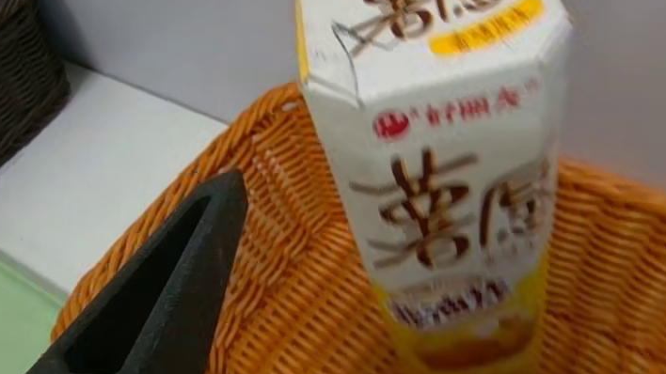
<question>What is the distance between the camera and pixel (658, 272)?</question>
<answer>Approximately 266 millimetres.</answer>
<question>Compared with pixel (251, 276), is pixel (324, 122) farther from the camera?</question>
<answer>No.</answer>
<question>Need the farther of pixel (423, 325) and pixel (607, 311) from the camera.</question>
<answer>Pixel (607, 311).</answer>
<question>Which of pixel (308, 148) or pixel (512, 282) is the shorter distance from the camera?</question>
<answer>Pixel (512, 282).</answer>
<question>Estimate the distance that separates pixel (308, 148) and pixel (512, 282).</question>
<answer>Approximately 196 millimetres.</answer>
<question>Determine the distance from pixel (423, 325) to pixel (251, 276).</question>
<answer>Approximately 164 millimetres.</answer>
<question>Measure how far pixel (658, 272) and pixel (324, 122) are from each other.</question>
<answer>Approximately 206 millimetres.</answer>
